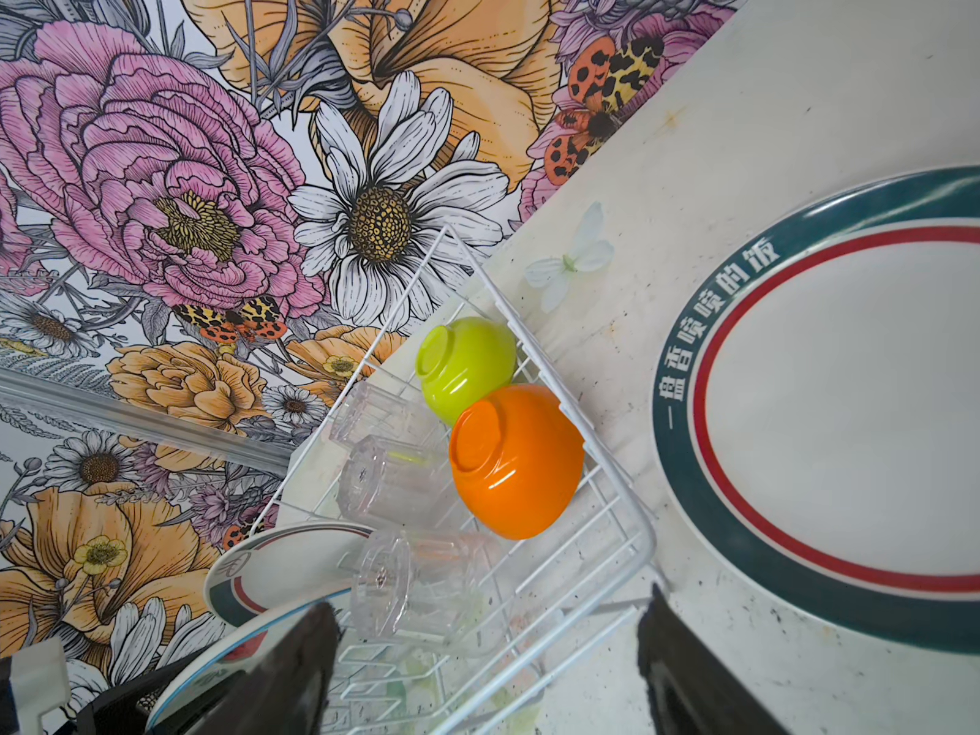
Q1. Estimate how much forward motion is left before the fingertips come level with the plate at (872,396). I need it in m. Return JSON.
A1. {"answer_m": 0.110}

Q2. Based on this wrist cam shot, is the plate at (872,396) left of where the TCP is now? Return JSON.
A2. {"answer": false}

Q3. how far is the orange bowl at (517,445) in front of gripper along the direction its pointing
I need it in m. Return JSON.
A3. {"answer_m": 0.169}

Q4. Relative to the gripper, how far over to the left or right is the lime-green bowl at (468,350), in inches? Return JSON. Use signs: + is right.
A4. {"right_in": -0.5}

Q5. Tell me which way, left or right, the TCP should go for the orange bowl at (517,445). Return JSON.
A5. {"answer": "right"}

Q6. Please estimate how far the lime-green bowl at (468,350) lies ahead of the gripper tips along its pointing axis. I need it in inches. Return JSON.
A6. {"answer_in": 10.9}

